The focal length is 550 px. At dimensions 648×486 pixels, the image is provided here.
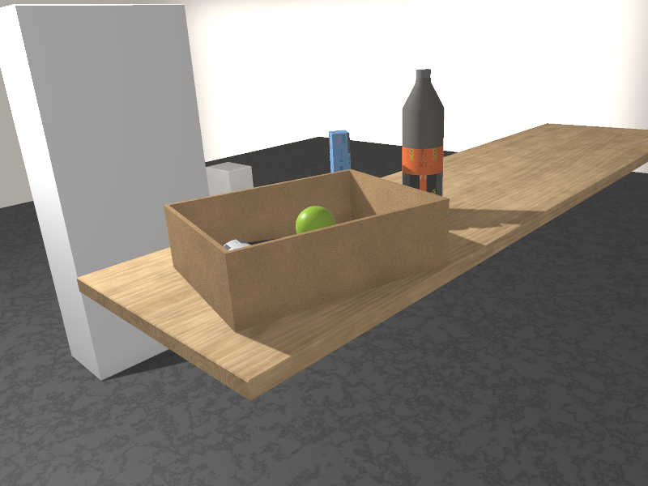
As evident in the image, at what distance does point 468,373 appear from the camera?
2.067 meters

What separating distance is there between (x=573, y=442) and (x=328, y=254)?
129.9 centimetres

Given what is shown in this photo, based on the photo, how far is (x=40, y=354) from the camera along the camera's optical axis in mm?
2365

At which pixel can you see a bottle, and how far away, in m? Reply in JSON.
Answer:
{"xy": [423, 136], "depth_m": 1.142}

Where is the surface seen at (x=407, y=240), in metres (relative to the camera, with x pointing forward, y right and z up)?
(0.901, 0.137, 0.005)

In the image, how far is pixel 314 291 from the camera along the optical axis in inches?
32.76

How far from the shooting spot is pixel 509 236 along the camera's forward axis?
110.4 cm

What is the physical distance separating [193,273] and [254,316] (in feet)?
0.562

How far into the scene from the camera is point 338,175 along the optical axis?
1.148m

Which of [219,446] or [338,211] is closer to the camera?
[338,211]

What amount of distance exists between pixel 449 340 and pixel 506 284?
642 mm

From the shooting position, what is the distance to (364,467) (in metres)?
1.643

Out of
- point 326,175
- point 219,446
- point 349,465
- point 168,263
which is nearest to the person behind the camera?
point 168,263

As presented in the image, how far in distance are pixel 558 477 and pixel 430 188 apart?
0.978 meters

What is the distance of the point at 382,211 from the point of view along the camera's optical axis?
3.565 feet

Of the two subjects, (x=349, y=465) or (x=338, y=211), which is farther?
(x=349, y=465)

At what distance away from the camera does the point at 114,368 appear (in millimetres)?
2176

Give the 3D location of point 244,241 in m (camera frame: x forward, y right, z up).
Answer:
(0.891, -0.129, 0.002)
